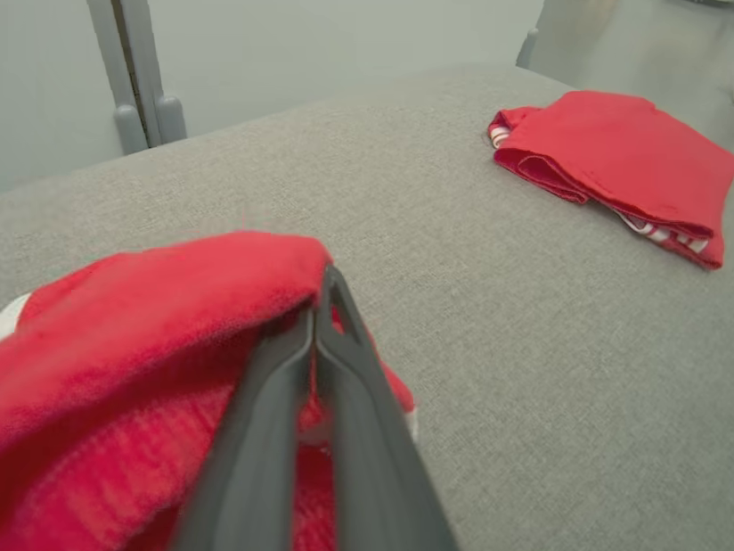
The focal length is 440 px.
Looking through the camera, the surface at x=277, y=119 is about 429 millimeters away.
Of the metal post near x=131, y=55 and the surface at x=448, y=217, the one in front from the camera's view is the surface at x=448, y=217.
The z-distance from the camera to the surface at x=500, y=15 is 1058 millimeters.
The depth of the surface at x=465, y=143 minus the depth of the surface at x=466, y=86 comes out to -115 millimeters.
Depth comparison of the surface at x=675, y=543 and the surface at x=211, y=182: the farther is the surface at x=211, y=182.
